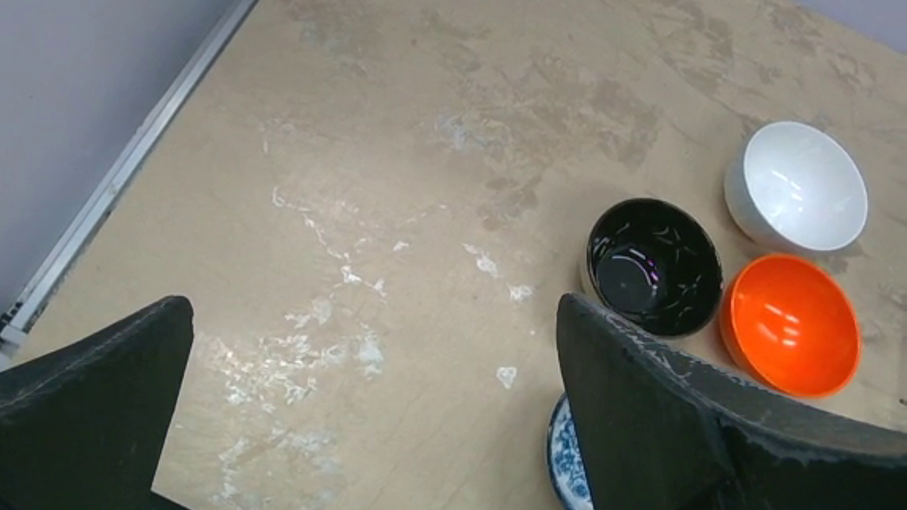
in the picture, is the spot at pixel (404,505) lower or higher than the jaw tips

Lower.

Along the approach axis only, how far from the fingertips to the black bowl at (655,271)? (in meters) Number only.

0.223

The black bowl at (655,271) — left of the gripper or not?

Nope.

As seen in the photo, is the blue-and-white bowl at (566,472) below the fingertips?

Yep.

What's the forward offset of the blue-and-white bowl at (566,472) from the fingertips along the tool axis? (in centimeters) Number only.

7.6

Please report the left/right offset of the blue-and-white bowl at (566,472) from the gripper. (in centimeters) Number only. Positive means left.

-12.6

